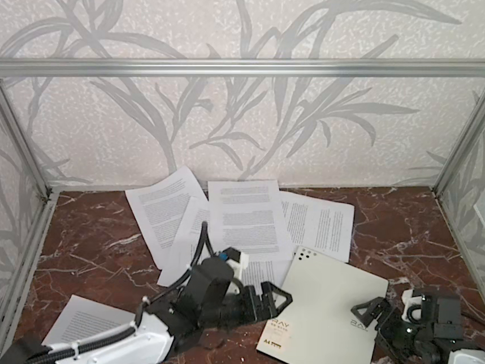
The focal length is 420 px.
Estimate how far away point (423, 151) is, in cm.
119.4
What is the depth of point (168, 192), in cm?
123.4
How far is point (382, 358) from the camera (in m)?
0.92
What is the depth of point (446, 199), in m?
1.27
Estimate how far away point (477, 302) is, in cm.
100.7
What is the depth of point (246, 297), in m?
0.74
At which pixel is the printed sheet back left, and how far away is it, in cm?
(162, 202), 121.5 cm
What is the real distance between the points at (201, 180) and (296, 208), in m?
0.29
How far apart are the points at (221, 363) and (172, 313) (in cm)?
31.3
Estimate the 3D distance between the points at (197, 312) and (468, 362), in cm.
40.4
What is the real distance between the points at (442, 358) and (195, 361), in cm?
48.7
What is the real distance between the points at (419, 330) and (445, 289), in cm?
32.3
